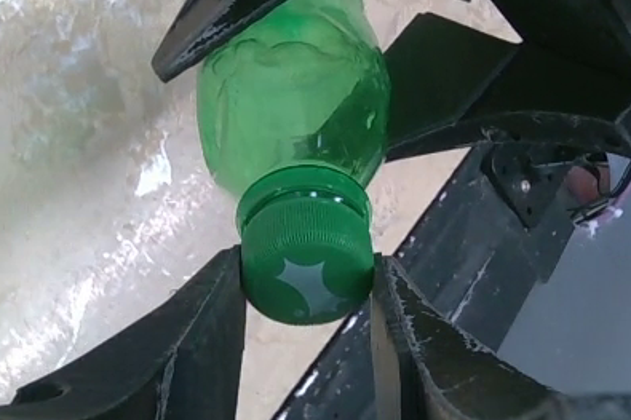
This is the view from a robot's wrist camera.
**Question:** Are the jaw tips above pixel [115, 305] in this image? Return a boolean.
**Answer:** True.

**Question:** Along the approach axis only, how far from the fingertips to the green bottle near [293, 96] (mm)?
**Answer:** 41 millimetres more.

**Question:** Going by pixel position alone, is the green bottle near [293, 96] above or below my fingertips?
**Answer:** The green bottle near [293, 96] appears above the fingertips in the image.

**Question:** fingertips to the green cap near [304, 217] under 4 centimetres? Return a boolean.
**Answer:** True

